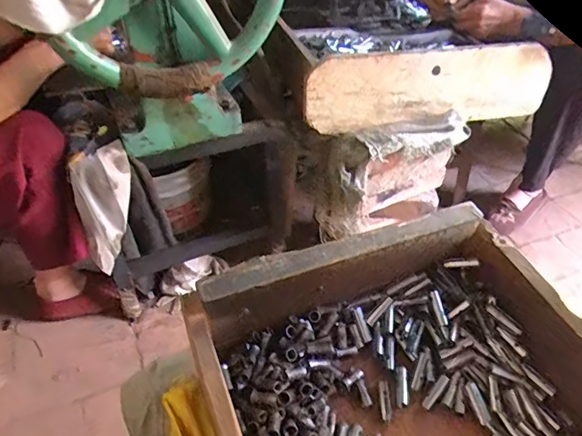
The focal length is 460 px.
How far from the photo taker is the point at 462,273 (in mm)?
501

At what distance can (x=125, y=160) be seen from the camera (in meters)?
0.779

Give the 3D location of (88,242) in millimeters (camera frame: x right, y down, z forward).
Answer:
(-382, 47, 867)

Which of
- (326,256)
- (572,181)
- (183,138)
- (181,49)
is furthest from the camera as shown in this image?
(572,181)

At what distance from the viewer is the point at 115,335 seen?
0.990m

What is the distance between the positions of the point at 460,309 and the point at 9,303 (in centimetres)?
95.0

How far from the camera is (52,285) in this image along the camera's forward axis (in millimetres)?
961

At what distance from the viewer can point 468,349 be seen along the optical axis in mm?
469

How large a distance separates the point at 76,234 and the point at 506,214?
1.044m

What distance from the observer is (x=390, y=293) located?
50.1cm

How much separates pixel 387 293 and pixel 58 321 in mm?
807

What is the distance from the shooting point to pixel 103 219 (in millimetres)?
823

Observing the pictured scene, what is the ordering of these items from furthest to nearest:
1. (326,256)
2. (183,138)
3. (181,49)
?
(183,138) → (181,49) → (326,256)

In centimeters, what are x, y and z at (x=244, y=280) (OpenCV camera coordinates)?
(-4.1, 5.6, 40.6)

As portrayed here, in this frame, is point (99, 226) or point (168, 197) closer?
point (99, 226)

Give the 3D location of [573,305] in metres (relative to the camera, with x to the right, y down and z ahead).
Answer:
(0.652, 0.202, 1.060)

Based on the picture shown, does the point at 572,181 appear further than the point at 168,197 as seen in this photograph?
Yes

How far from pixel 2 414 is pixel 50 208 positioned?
41.0 centimetres

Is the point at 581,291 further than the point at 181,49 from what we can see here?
Yes

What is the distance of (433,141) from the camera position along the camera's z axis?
91.8 centimetres

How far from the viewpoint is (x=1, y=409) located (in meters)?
0.880

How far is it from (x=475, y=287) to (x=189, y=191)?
0.702 meters

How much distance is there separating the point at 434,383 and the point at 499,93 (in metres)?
0.691
